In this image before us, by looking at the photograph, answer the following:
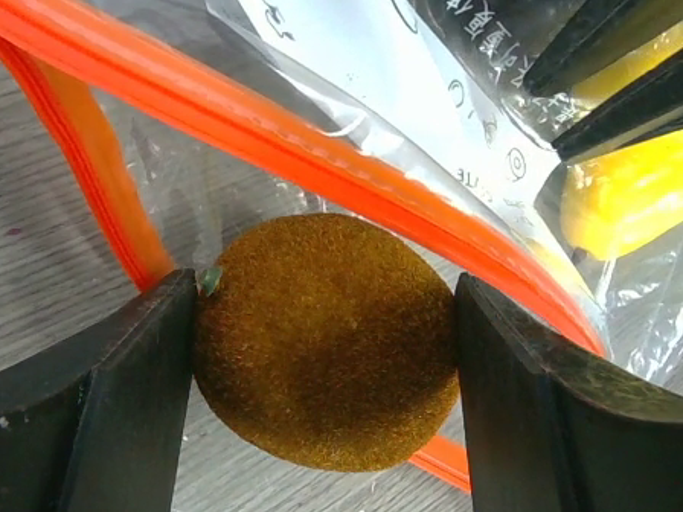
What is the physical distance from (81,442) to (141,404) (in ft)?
0.08

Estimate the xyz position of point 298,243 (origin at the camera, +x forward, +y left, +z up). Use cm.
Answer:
(13.2, 1.0, 0.3)

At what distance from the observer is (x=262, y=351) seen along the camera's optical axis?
4.94 inches

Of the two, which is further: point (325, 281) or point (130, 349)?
point (325, 281)

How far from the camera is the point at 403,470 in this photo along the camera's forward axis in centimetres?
21.0

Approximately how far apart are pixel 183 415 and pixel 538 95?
0.11 meters

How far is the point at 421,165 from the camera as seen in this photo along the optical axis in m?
0.12

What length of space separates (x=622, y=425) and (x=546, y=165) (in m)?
0.12

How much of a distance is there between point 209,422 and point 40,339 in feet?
0.17

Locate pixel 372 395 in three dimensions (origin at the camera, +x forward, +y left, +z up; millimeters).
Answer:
(128, -7, -29)

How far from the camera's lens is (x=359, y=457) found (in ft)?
0.43

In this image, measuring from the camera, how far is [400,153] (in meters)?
0.12

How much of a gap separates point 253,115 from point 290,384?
61mm

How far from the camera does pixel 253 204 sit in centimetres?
17.4

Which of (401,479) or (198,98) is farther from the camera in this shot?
(401,479)

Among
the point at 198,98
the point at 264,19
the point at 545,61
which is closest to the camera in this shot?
the point at 198,98

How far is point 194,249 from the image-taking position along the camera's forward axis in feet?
0.55

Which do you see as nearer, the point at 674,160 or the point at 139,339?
the point at 139,339

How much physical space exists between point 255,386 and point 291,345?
1.1 centimetres

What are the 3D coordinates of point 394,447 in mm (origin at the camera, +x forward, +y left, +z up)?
(132, -11, -41)

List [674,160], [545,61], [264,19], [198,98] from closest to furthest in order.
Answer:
[198,98]
[264,19]
[545,61]
[674,160]

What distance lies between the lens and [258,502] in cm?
18.3

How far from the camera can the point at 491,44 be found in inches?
5.86
